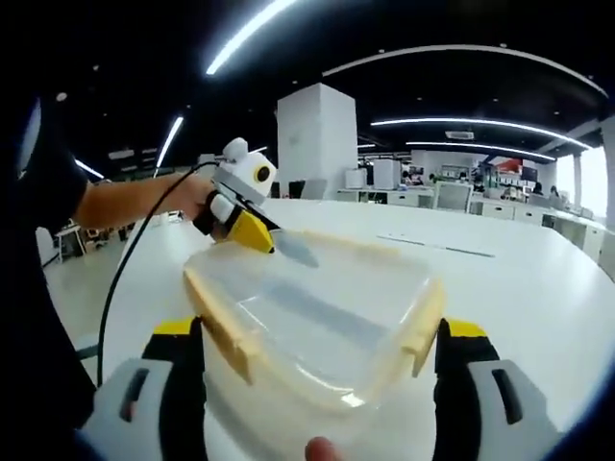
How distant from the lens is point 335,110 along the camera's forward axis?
3.038 m

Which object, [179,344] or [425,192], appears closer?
[179,344]

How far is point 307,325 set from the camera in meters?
0.187

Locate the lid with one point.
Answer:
(327, 288)

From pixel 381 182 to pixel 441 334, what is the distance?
2647mm

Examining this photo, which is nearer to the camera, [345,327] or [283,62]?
[345,327]

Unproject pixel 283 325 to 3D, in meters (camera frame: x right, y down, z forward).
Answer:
(-0.035, 0.092, 0.188)

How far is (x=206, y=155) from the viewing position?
5172mm

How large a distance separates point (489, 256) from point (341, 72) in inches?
135.06

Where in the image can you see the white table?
(538, 279)

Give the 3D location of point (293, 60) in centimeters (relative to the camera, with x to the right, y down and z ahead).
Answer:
(-36.9, -250.4, 211.2)

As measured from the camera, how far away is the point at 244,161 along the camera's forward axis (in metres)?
0.249

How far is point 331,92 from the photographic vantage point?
2.888 metres

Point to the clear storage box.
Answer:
[317, 327]

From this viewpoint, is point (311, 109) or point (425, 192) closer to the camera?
point (425, 192)

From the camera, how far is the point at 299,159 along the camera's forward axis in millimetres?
3262

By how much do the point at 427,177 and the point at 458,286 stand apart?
629.2 centimetres

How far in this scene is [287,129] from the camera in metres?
3.311

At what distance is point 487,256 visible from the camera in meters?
0.316

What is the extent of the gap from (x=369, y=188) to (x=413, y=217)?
2.036 meters
